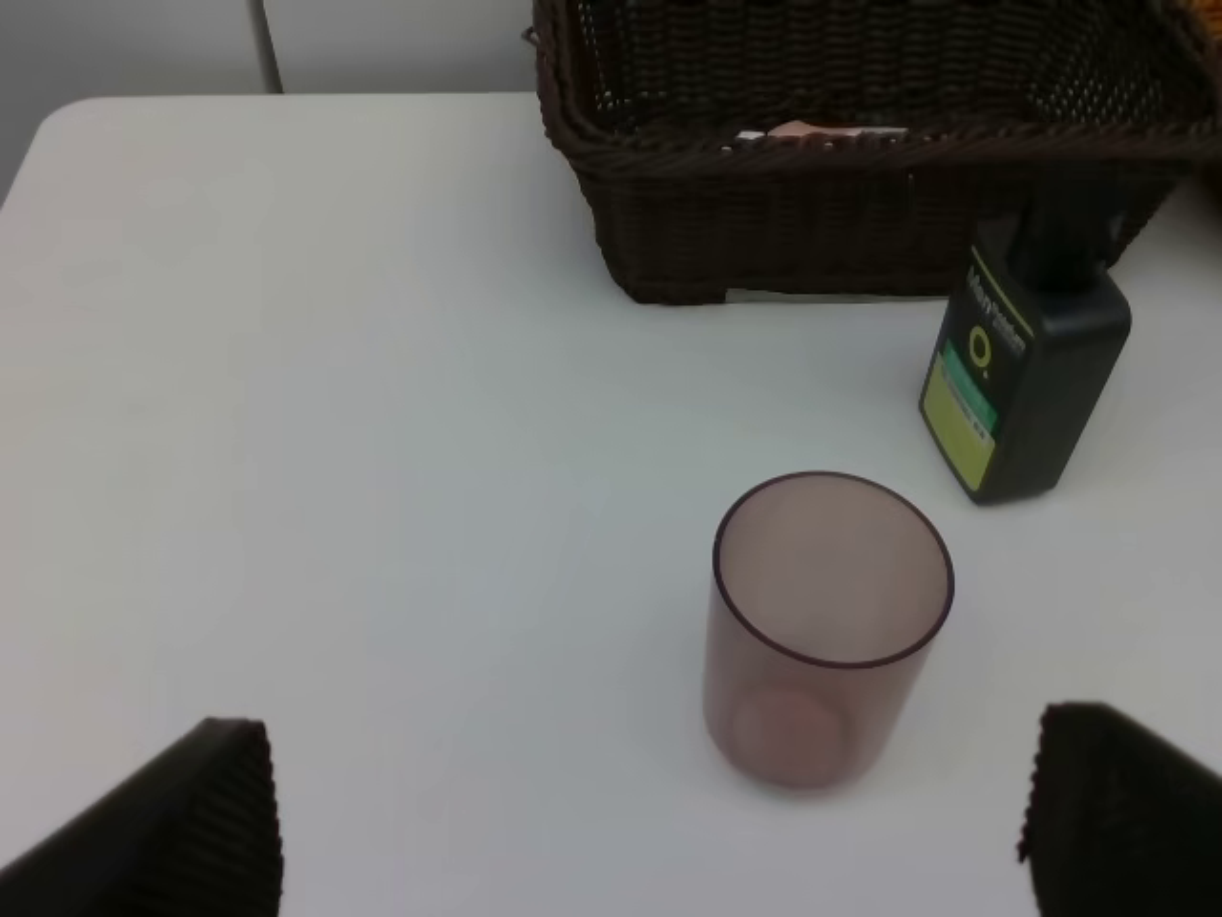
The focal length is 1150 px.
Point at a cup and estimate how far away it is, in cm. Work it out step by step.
Position in the image: (833, 574)
Endpoints: (819, 787), (839, 474)
Span in the image = sqrt((839 - 819)^2 + (787 - 474)^2) = 314 px
Real span: about 10.0 cm
Depth = focal length * real span / span in the image = 1150 * 10.0 / 314 = 36.6 cm
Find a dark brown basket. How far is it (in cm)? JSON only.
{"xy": [1007, 90], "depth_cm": 62.2}
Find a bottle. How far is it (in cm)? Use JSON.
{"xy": [1037, 323], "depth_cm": 39.1}
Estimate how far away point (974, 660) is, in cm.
41.7
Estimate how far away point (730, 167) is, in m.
0.451
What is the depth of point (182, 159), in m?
0.600
